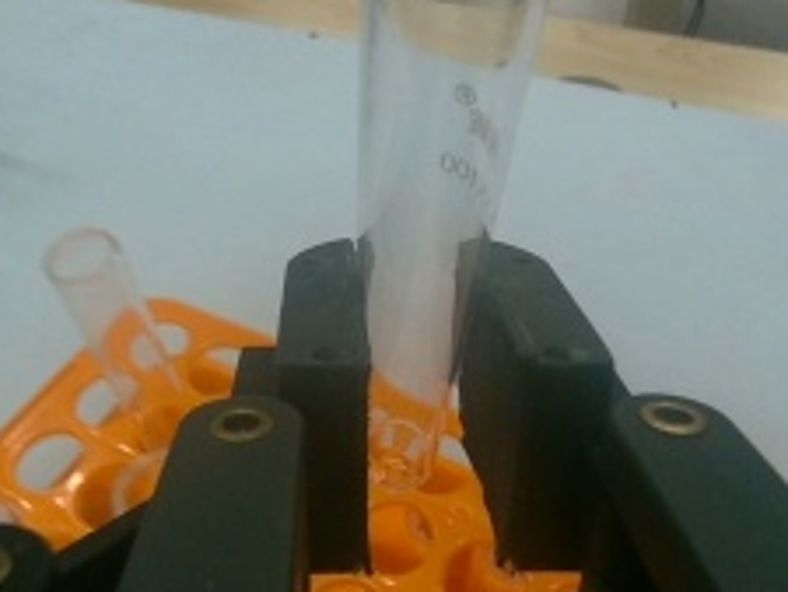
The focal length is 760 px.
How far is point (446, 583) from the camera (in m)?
0.166
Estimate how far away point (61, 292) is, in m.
0.148
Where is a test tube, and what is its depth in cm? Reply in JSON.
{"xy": [85, 267], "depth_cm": 14.9}
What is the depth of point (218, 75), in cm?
41.7
